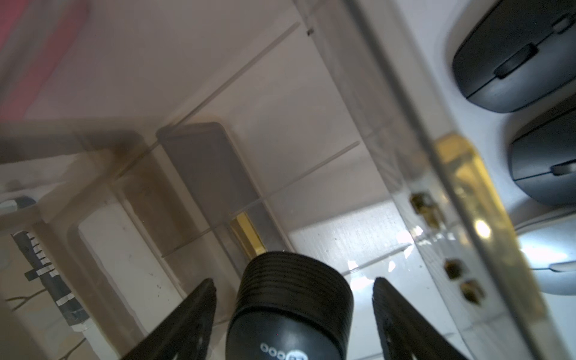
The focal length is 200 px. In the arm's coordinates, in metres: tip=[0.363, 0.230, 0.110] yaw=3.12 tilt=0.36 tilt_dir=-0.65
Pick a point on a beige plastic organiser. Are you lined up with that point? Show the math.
Beige plastic organiser: at (313, 156)
Where the gripper would land: (323, 209)
Offset right in the image ≈ -0.011 m
Offset up in the image ≈ 0.045 m
Image right, in the arm's axes = (cos(yaw), sin(yaw)) = (cos(3.12), sin(3.12)) = (-1.000, 0.022)
Image up, in the arm's axes = (-sin(yaw), cos(yaw)) = (-0.022, -1.000)
Move = offset right × image right + offset up × image up = -0.011 × (-1.000, 0.022) + 0.045 × (-0.022, -1.000) = (0.010, -0.045) m
Goal = tip + move = (0.363, 0.230) + (0.010, -0.045) = (0.373, 0.185) m
Distance to move = √(0.010² + (-0.045)²) = 0.046 m
Lined up (within 0.02 m)? 0.046 ≥ 0.02, so no
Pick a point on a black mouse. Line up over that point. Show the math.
Black mouse: at (514, 58)
Where the gripper would land: (323, 209)
Offset right in the image ≈ 0.104 m
Offset up in the image ≈ 0.105 m
Image right, in the arm's axes = (cos(yaw), sin(yaw)) = (cos(3.12), sin(3.12)) = (-1.000, 0.022)
Image up, in the arm's axes = (-sin(yaw), cos(yaw)) = (-0.022, -1.000)
Move = offset right × image right + offset up × image up = 0.104 × (-1.000, 0.022) + 0.105 × (-0.022, -1.000) = (-0.106, -0.103) m
Goal = tip + move = (0.363, 0.230) + (-0.106, -0.103) = (0.257, 0.127) m
Distance to move = √((-0.106)² + (-0.103)²) = 0.148 m
Lined up already (within 0.02 m)? 0.148 ≥ 0.02, so no
